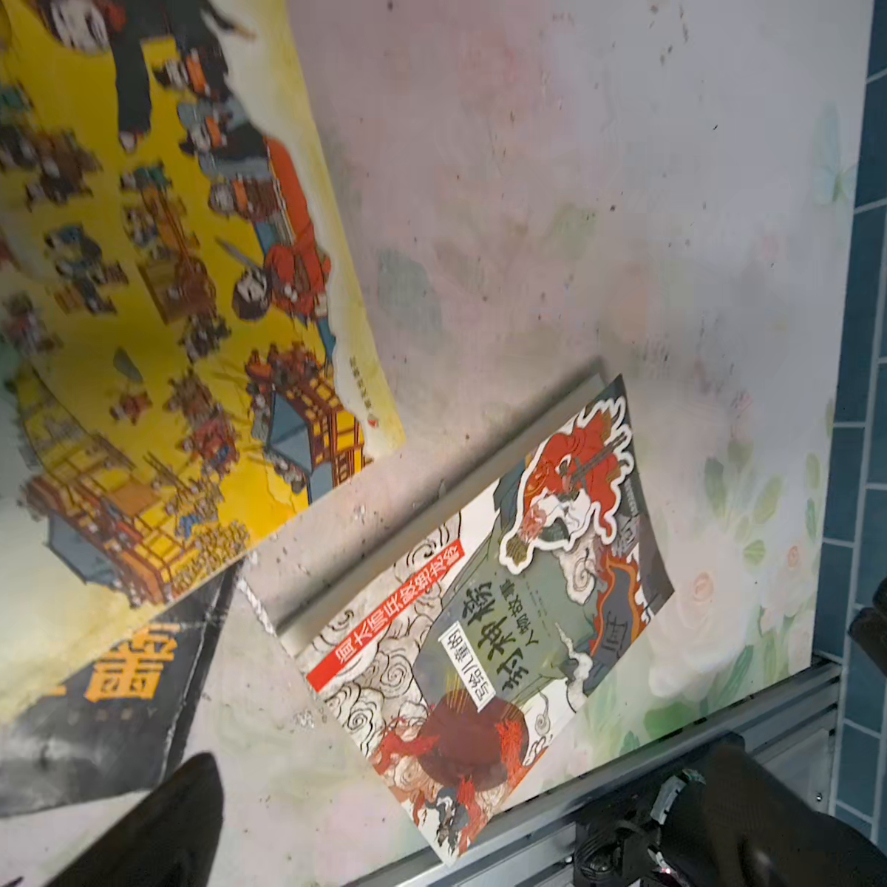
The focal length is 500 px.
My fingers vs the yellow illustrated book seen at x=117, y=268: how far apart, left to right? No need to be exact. 0.11 meters to the left.
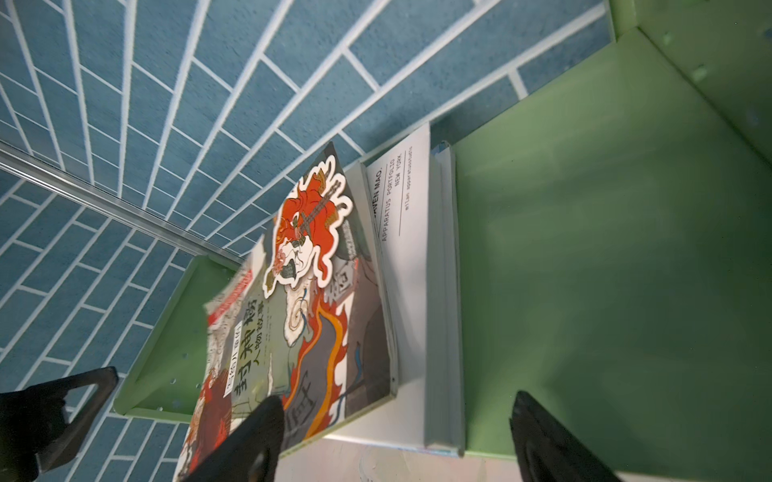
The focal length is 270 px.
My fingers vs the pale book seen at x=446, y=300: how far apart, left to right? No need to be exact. 0.03 meters to the right.
